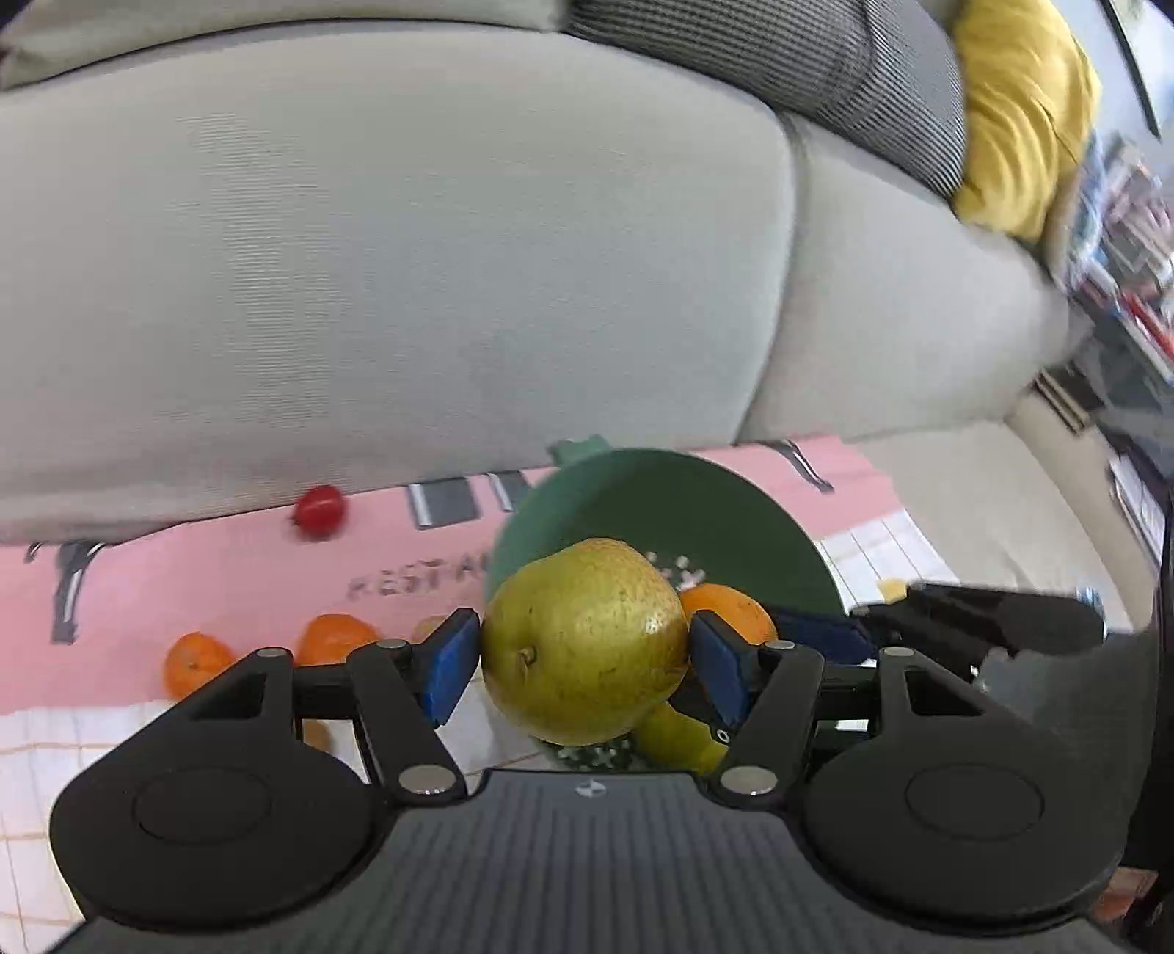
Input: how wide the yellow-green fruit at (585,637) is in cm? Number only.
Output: 5.1
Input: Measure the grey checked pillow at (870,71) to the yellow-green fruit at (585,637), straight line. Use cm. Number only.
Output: 46.4
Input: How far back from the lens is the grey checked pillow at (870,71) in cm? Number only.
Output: 30.1
